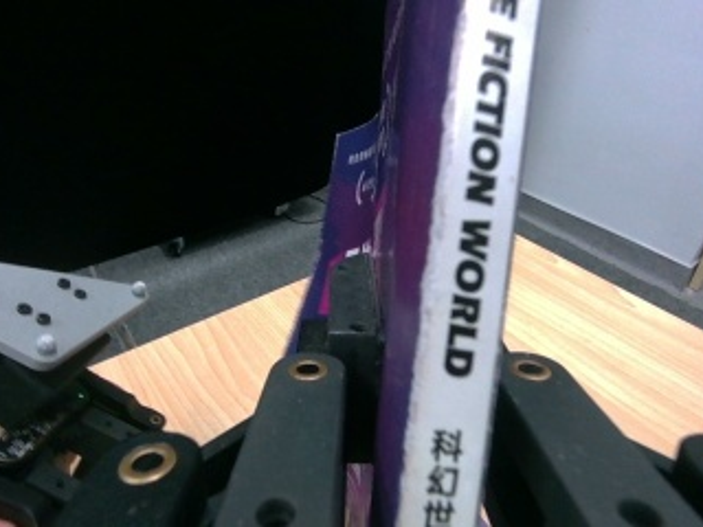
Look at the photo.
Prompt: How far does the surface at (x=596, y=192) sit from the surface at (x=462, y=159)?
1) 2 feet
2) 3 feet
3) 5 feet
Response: 3)

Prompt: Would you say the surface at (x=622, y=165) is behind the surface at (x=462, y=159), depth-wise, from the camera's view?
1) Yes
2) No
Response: 1)

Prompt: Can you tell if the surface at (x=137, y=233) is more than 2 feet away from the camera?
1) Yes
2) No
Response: 1)

